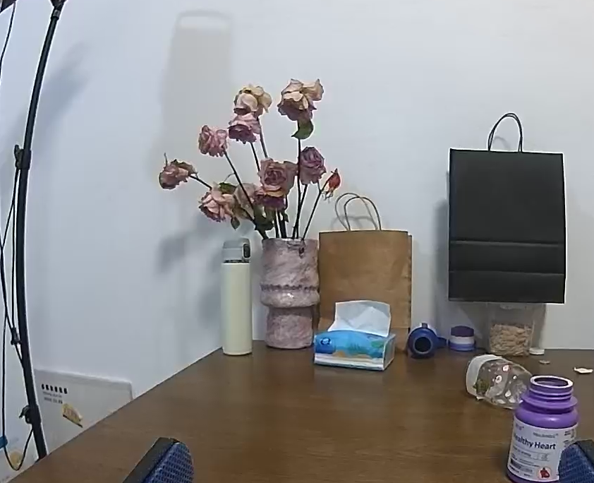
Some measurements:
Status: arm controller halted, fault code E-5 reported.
How much distance lies between the upright purple bottle located at (x=542, y=442) and the brown table located at (x=343, y=481), point to point in centimetres? Digits only. -> 18.9
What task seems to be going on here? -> The gripper seems to be near an open purple bottle, but the exact task isn't clear.
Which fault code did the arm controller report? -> E-5
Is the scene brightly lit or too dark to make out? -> Brightly lit
Estimate depth: the upright purple bottle located at (x=542, y=442). Measure in centimetres. Digits only. -> 30.7
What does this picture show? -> A brown table against a pale wall holds a vase of dried-looking roses, paper bags, a tissue pack, a tumbler and several containers, with the tips of a gripper at the bottom edge.
